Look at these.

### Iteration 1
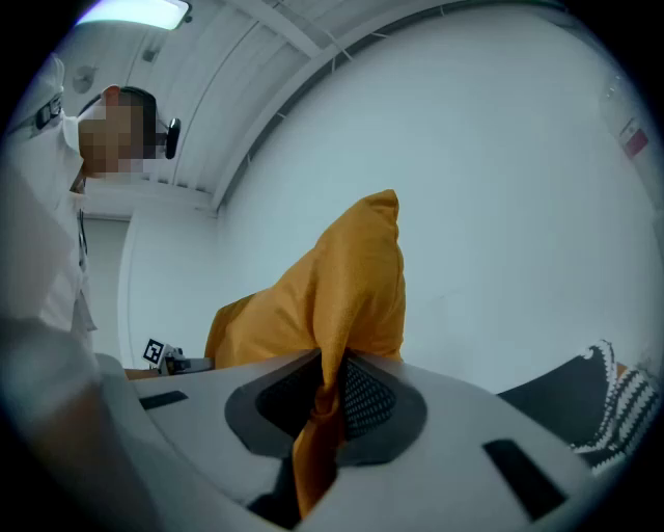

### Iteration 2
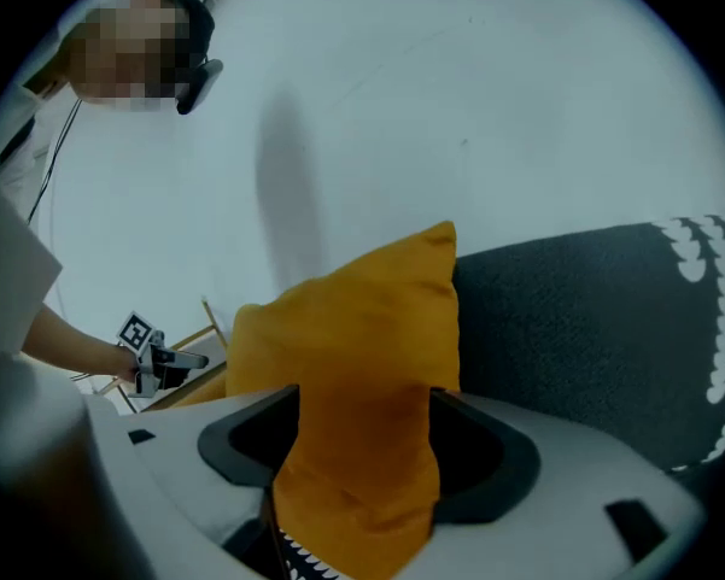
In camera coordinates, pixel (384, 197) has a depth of 0.241 metres.
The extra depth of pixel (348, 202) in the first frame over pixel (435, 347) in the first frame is 0.242 metres.
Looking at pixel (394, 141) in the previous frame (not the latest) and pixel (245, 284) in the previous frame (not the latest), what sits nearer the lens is pixel (394, 141) in the previous frame (not the latest).
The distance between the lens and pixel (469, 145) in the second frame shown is 0.157 metres.
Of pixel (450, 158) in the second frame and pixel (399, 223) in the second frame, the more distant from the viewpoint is pixel (399, 223) in the second frame.
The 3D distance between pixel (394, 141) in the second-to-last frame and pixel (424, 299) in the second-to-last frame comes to 0.646 metres.
